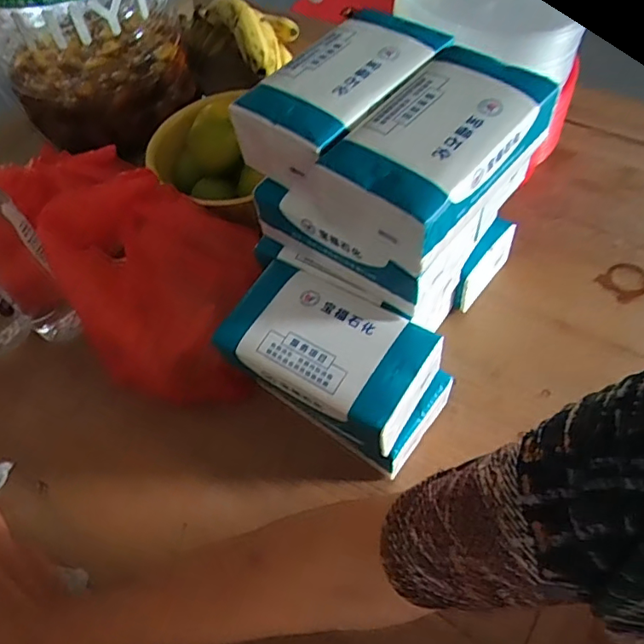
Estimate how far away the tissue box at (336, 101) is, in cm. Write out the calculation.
Opposite edges: (244, 162), (402, 19)
True span ≈ 16.3 cm
Apparent span = √((402 − 244)² + (162 − 19)²) = 213 px
Focal length ≈ 550 px
Depth = focal length × true span / apparent span = 550 × 16.3 / 213 = 42.1 cm
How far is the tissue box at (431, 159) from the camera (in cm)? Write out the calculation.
Opposite edges: (548, 78), (387, 256)
True span ≈ 16.7 cm
Apparent span = √((548 − 387)² + (256 − 78)²) = 240 px
Depth = focal length × true span / apparent span = 550 × 16.7 / 240 = 38.3 cm
